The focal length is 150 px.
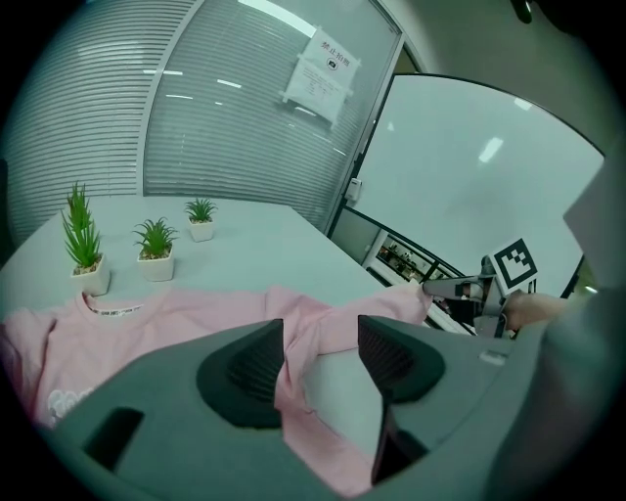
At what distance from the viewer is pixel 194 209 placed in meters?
0.26

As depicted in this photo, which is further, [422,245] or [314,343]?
[422,245]

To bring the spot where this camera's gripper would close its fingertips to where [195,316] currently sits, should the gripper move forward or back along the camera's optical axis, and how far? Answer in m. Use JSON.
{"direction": "forward", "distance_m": 0.036}

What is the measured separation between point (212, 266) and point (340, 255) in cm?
33.5

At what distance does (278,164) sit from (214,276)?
648 mm

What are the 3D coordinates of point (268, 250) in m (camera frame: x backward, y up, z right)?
(-0.338, -0.006, -0.115)

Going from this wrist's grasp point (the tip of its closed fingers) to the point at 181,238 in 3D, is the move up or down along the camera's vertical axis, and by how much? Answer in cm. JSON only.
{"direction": "up", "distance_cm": 7.6}

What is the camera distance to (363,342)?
0.09 meters

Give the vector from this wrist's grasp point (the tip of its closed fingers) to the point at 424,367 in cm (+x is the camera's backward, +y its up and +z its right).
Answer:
(7.3, 1.1, 3.0)

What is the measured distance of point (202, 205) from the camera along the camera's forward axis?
0.870 feet

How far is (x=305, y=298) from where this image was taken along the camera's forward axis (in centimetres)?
22.7

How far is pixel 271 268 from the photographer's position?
0.29 metres

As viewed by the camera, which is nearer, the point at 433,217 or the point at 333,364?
the point at 333,364

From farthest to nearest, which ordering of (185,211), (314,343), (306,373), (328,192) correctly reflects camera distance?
(328,192) → (185,211) → (314,343) → (306,373)

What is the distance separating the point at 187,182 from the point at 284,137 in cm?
48.3

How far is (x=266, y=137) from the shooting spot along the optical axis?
561mm

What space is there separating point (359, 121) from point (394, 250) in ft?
6.11

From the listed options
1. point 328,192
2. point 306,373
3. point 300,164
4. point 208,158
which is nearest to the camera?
point 306,373

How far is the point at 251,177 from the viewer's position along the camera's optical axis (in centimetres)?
63.1

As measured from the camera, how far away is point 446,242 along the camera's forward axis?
1.675 ft

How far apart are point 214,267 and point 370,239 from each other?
174.4 cm

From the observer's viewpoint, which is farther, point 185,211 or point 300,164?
point 300,164

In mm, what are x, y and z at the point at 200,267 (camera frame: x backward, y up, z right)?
(-220, -34, -207)

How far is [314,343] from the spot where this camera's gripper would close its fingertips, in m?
0.10

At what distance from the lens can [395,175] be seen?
24.73 inches

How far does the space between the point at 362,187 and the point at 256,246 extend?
66.6 centimetres

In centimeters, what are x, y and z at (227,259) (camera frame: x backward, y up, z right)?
(-26.5, -2.2, -17.7)
